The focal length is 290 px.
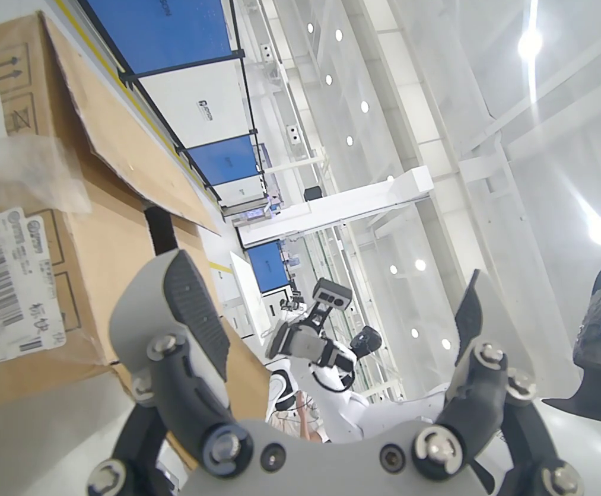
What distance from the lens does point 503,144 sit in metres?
5.291

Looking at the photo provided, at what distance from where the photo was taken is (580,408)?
330mm

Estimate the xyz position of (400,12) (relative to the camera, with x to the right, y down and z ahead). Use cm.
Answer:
(207.6, -499.0, 571.6)

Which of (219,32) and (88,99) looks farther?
(219,32)

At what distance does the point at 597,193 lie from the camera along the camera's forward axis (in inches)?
144.52

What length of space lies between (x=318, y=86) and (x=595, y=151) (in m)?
6.330

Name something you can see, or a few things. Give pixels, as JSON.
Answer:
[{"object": "crinkled translucent plastic film", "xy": [16, 172]}]

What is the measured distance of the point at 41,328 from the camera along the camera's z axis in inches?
6.46

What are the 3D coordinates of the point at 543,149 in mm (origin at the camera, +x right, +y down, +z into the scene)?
(4158, -1711, 4340)

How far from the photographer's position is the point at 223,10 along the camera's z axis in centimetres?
228.5

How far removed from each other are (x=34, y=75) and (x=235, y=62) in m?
3.145

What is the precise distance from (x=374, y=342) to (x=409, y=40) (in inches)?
261.29

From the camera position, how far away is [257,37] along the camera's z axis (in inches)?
264.14

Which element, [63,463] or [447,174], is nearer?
[63,463]

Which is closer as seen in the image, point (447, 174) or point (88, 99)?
point (88, 99)

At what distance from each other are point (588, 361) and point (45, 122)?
0.654 m

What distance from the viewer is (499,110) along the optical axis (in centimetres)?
476.8

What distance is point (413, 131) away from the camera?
583.4cm
